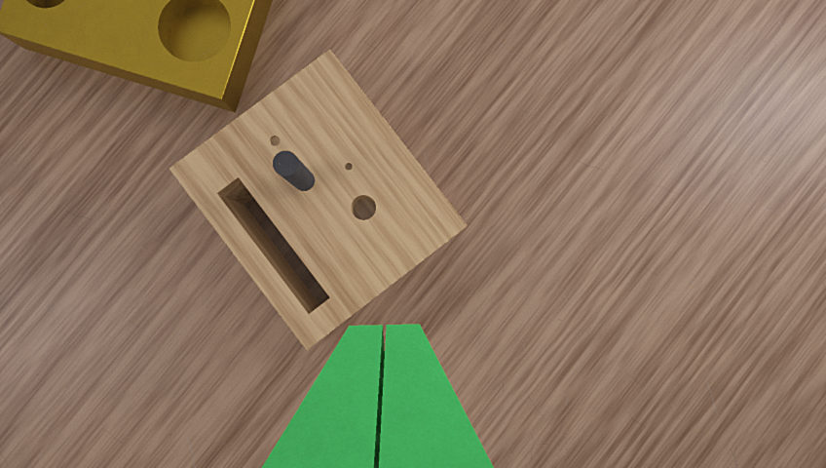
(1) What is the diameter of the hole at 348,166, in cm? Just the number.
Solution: 0.5
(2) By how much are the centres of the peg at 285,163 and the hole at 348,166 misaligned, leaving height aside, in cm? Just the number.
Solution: 3.1
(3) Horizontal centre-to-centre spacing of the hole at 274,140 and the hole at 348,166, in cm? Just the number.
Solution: 5.3
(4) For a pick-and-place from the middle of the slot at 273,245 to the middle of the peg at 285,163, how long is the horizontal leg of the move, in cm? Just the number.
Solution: 4.8
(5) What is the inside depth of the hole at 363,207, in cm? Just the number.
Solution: 1.6
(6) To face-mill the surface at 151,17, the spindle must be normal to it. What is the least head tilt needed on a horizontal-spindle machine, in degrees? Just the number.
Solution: 90
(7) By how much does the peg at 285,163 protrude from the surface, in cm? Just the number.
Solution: 6.2
